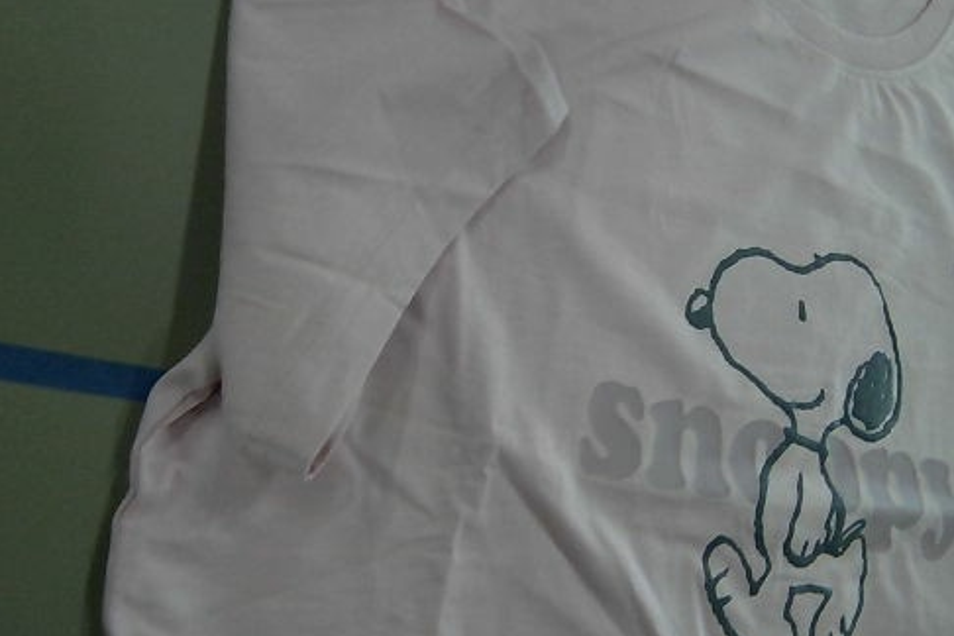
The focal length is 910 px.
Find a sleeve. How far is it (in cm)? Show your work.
Pixel: (383, 106)
Edges: (226, 145), (526, 162)
Apparent size = √((526 - 226)² + (162 - 145)²) = 300 px
Physical size ≈ 10.4 cm
Distance = focal length × physical size / apparent size = 910 × 10.4 / 300 = 31.5 cm
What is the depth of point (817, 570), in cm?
36.7
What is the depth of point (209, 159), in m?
0.274
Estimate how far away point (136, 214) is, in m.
0.262
